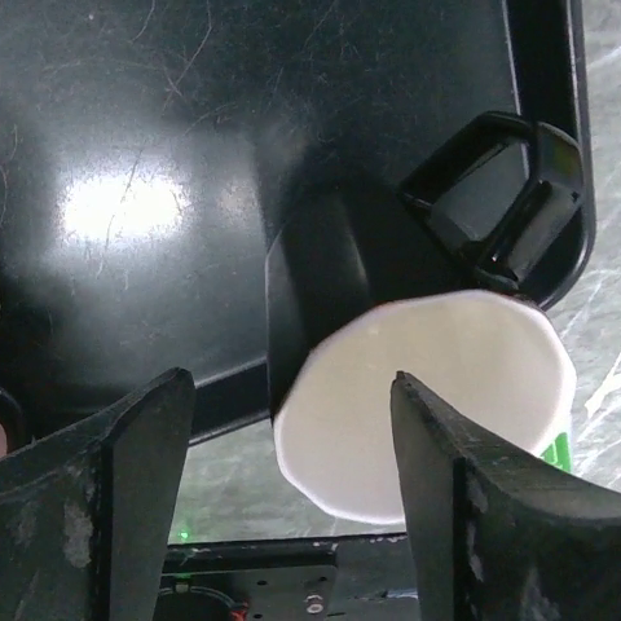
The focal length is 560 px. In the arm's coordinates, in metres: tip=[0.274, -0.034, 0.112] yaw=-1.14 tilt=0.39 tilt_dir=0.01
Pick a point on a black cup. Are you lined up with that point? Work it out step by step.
Black cup: at (365, 251)
Going straight down, the gripper lands at: (290, 379)
Gap right in the image ≈ 0.023 m
Gap up in the image ≈ 0.027 m
Image right, in the arm's axes = (cos(yaw), sin(yaw)) = (cos(-1.14), sin(-1.14)) = (0.418, -0.909)
Image up, in the arm's axes = (-sin(yaw), cos(yaw)) = (0.909, 0.418)
Move = gap right · image right + gap up · image up = 0.023 · (0.418, -0.909) + 0.027 · (0.909, 0.418) = (0.034, -0.010) m
Target = tip + move = (0.274, -0.034) + (0.034, -0.010) = (0.308, -0.044) m
Distance to move = √(0.034² + (-0.010)²) = 0.035 m
Lined up (within 0.02 m)? 0.035 ≥ 0.02, so no
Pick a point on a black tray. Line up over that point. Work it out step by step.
Black tray: at (114, 130)
Going straight down, the gripper lands at: (290, 379)
Gap right in the image ≈ -0.052 m
Gap up in the image ≈ 0.044 m
Image right, in the arm's axes = (cos(yaw), sin(yaw)) = (cos(-1.14), sin(-1.14)) = (0.418, -0.909)
Image up, in the arm's axes = (-sin(yaw), cos(yaw)) = (0.909, 0.418)
Move = gap right · image right + gap up · image up = -0.052 · (0.418, -0.909) + 0.044 · (0.909, 0.418) = (0.018, 0.066) m
Target = tip + move = (0.274, -0.034) + (0.018, 0.066) = (0.292, 0.032) m
Distance to move = √(0.018² + 0.066²) = 0.068 m
Already lined up (within 0.02 m)? 0.068 ≥ 0.02, so no
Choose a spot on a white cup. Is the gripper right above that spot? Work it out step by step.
White cup: at (472, 339)
Going straight down, the gripper lands at: (290, 379)
Gap right in the image ≈ 0.047 m
Gap up in the image ≈ 0.013 m
Image right, in the arm's axes = (cos(yaw), sin(yaw)) = (cos(-1.14), sin(-1.14)) = (0.418, -0.909)
Image up, in the arm's axes = (-sin(yaw), cos(yaw)) = (0.909, 0.418)
Move = gap right · image right + gap up · image up = 0.047 · (0.418, -0.909) + 0.013 · (0.909, 0.418) = (0.031, -0.037) m
Target = tip + move = (0.274, -0.034) + (0.031, -0.037) = (0.305, -0.071) m
Distance to move = √(0.031² + (-0.037)²) = 0.048 m
Lined up (within 0.02 m)? 0.048 ≥ 0.02, so no
